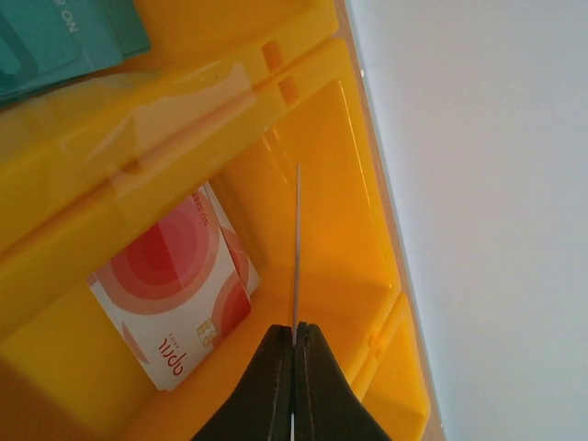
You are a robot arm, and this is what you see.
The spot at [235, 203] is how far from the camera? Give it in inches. 7 in
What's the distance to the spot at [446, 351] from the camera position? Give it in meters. 0.49 m
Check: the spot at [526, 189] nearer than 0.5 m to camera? yes
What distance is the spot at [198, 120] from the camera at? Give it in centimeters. 8 cm
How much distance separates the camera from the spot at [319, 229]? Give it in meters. 0.16 m
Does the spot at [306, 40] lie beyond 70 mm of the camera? yes
